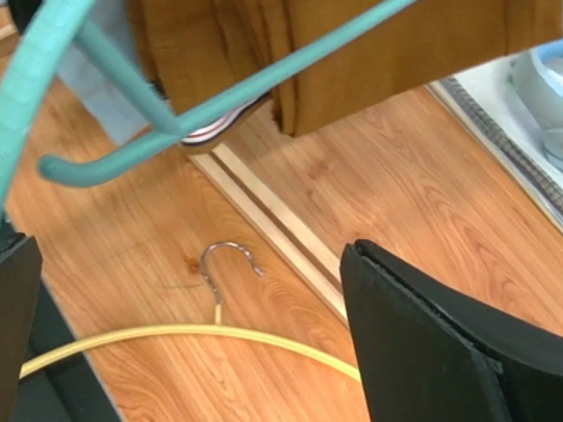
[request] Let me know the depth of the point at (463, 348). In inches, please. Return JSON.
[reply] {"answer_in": 3.4}
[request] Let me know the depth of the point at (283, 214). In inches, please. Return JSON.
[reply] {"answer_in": 22.0}
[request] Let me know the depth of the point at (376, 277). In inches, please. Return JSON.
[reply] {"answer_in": 4.9}
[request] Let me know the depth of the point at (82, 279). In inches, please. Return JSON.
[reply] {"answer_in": 19.5}
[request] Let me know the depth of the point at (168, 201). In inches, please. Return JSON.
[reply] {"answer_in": 21.7}
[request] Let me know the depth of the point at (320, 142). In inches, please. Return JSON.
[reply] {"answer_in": 25.0}
